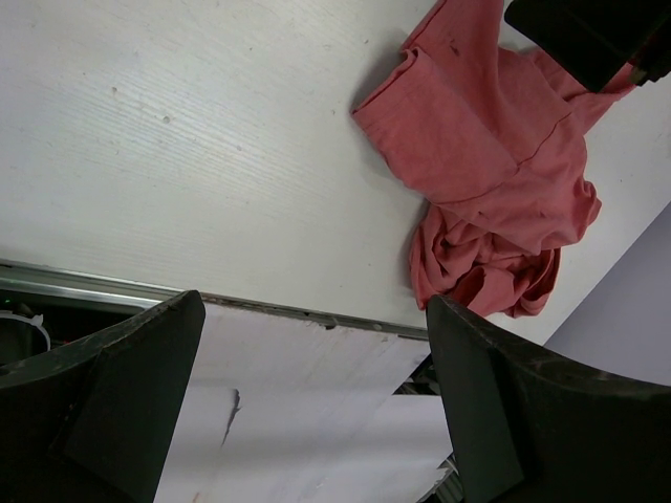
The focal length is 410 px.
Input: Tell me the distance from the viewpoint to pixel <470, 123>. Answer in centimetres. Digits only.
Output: 33.3
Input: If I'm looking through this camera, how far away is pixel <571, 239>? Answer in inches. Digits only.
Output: 17.3
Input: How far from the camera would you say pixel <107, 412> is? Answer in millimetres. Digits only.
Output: 88
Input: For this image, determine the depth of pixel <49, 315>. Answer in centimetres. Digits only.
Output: 31.4
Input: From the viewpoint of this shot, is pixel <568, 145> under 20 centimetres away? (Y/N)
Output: N
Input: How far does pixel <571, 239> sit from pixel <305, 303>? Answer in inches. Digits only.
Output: 11.6
